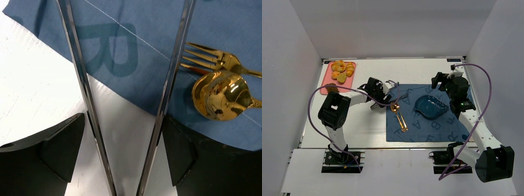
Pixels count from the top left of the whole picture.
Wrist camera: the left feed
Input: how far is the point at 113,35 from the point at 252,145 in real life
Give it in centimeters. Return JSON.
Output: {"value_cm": 17}
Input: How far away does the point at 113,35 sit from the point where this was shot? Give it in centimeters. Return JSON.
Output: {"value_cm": 14}
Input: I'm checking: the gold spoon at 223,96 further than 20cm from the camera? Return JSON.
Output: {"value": false}
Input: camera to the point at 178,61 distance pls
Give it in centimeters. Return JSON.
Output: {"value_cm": 14}
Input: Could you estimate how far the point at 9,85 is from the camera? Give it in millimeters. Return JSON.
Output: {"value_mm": 150}
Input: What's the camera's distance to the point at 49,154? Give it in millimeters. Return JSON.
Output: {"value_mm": 87}
